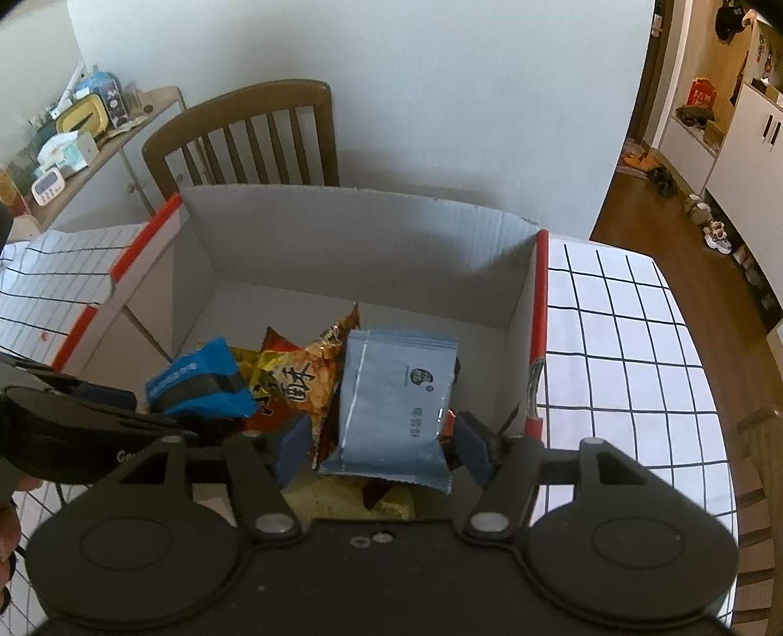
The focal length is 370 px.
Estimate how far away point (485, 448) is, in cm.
9.3
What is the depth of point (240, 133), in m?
0.739
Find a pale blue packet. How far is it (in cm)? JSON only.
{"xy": [396, 406], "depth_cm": 16.9}
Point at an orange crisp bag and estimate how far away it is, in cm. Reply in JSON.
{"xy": [313, 377], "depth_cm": 19.4}
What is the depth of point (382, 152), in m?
0.963
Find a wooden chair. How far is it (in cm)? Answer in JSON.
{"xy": [250, 137], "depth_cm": 74.8}
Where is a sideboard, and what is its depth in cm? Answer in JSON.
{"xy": [161, 100], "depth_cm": 74.0}
